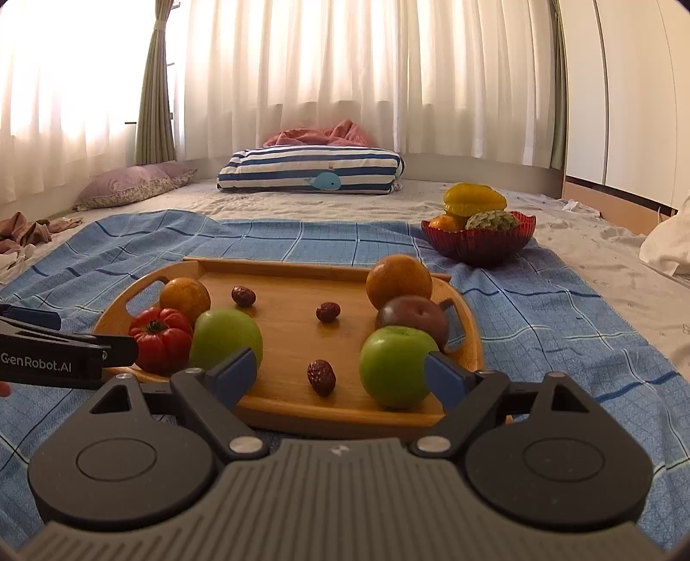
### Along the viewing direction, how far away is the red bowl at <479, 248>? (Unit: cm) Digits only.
48.4

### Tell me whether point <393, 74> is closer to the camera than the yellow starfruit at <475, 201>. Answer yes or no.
no

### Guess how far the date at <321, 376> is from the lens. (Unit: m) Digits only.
0.230

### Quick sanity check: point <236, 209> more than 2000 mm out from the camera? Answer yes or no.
no

